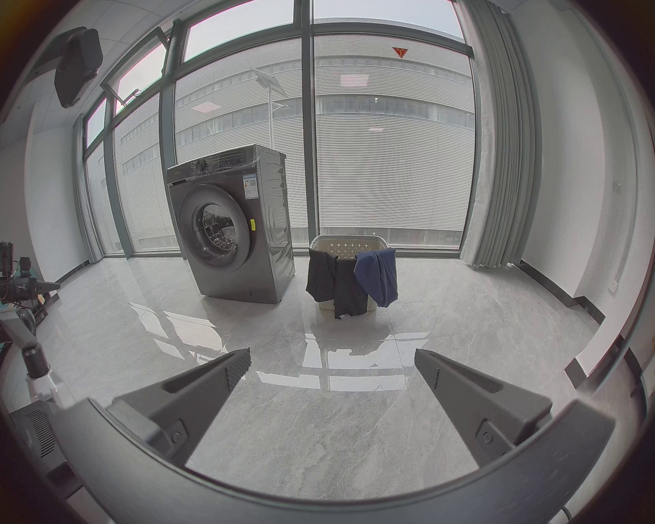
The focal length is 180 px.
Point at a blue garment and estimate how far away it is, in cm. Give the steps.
Location: (377, 275)
Edge pixels: (373, 250), (377, 304)
Span in pixels = √((377 - 373)² + (304 - 250)²) = 54 px
Actual span ≈ 24.7 cm
Distance from the camera = focal length · actual span / span in pixels = 180 · 24.7 / 54 = 82.3 cm
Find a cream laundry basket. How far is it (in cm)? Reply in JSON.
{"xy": [344, 243], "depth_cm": 102.6}
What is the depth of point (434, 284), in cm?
114.4
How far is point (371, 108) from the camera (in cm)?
111.6
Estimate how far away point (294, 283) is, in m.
1.224
